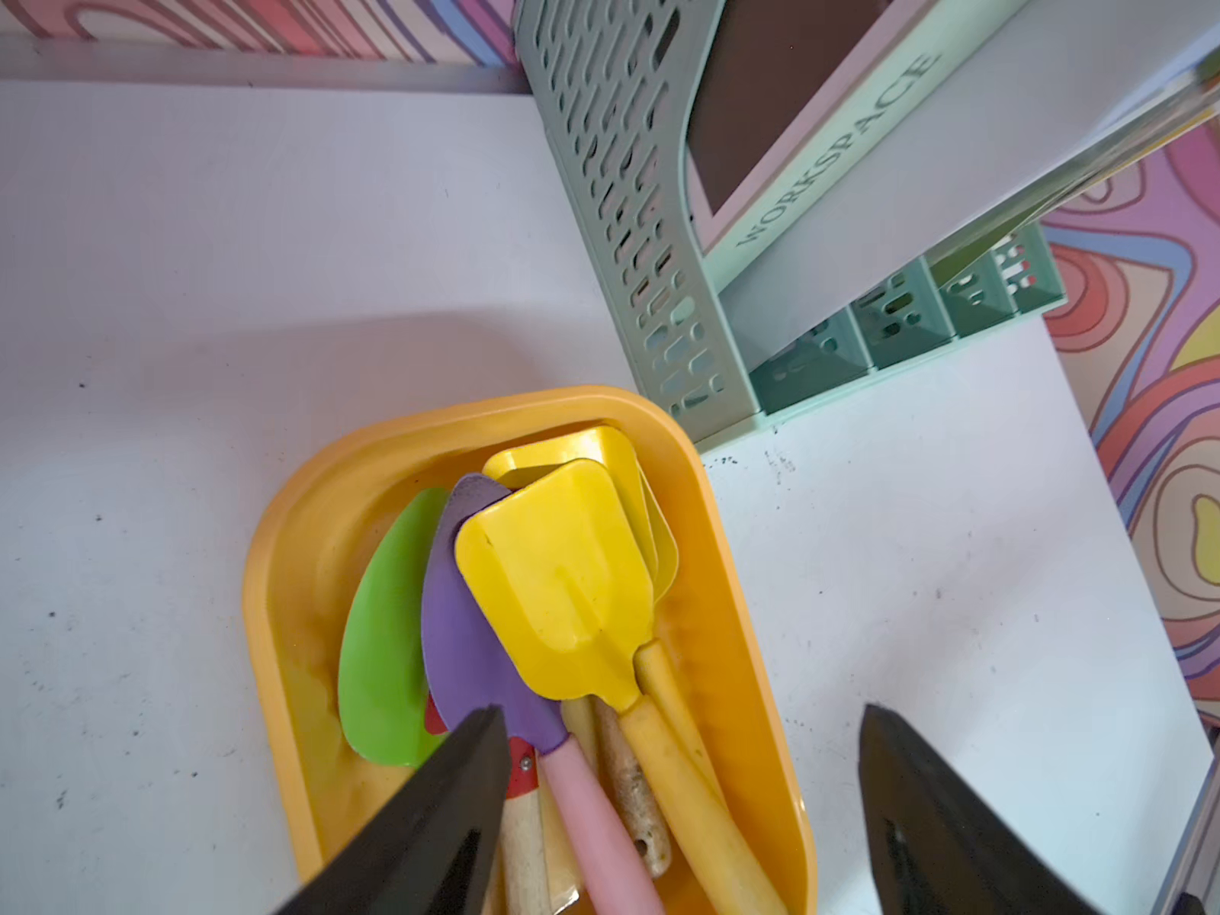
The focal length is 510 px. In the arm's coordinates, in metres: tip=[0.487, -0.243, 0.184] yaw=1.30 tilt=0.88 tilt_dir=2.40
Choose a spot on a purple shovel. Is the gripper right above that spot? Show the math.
Purple shovel: at (467, 634)
Where the gripper would land: (526, 672)
Offset right in the image ≈ -0.024 m
Offset up in the image ≈ 0.014 m
Image right, in the arm's axes = (cos(yaw), sin(yaw)) = (cos(1.30), sin(1.30)) = (0.267, 0.964)
Image up, in the arm's axes = (-sin(yaw), cos(yaw)) = (-0.964, 0.267)
Move = offset right * image right + offset up * image up = -0.024 * (0.267, 0.964) + 0.014 * (-0.964, 0.267) = (-0.020, -0.019) m
New position = tip + move = (0.487, -0.243) + (-0.020, -0.019) = (0.467, -0.262) m
Length of the move = sqrt((-0.020)^2 + (-0.019)^2) = 0.028 m
Lined up (within 0.02 m)? 0.028 >= 0.02, so no
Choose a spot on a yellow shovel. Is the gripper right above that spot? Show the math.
Yellow shovel: at (560, 579)
Where the gripper would land: (526, 672)
Offset right in the image ≈ 0.012 m
Offset up in the image ≈ 0.035 m
Image right, in the arm's axes = (cos(yaw), sin(yaw)) = (cos(1.30), sin(1.30)) = (0.267, 0.964)
Image up, in the arm's axes = (-sin(yaw), cos(yaw)) = (-0.964, 0.267)
Move = offset right * image right + offset up * image up = 0.012 * (0.267, 0.964) + 0.035 * (-0.964, 0.267) = (-0.031, 0.021) m
New position = tip + move = (0.487, -0.243) + (-0.031, 0.021) = (0.456, -0.222) m
Length of the move = sqrt((-0.031)^2 + 0.021^2) = 0.037 m
Lined up (within 0.02 m)? 0.037 >= 0.02, so no
